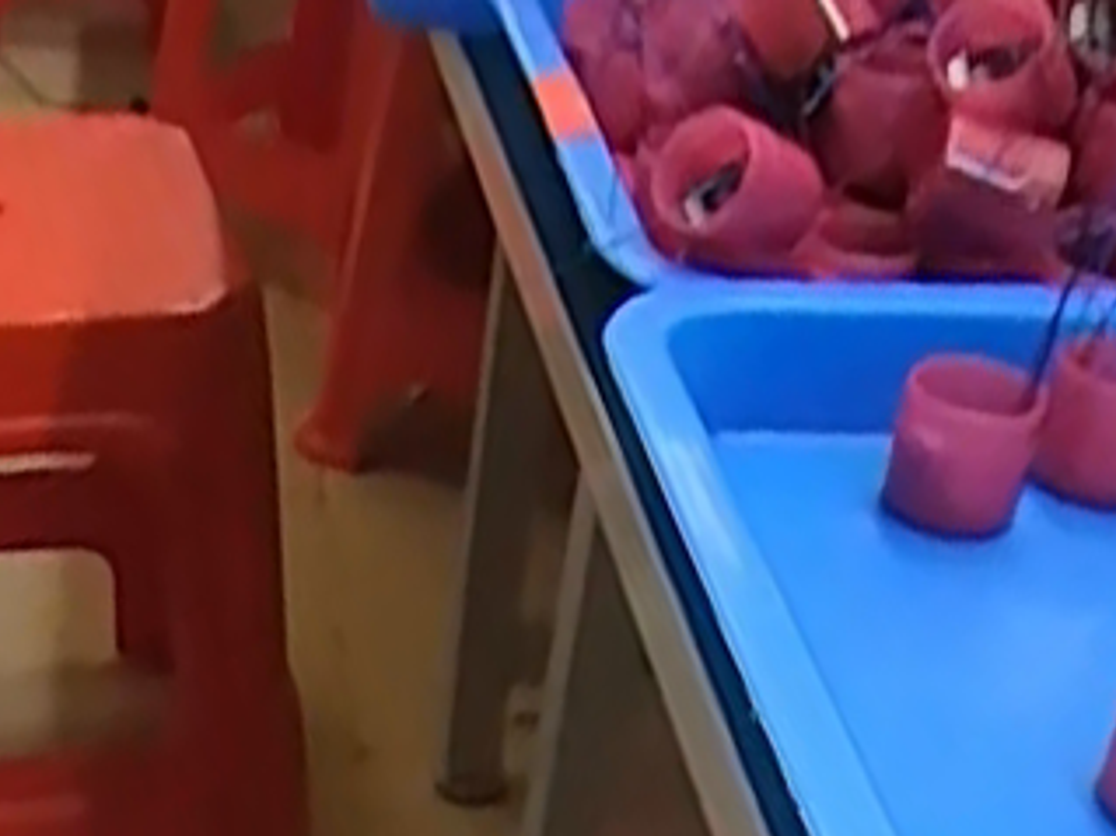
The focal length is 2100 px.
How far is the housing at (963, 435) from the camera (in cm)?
46.8
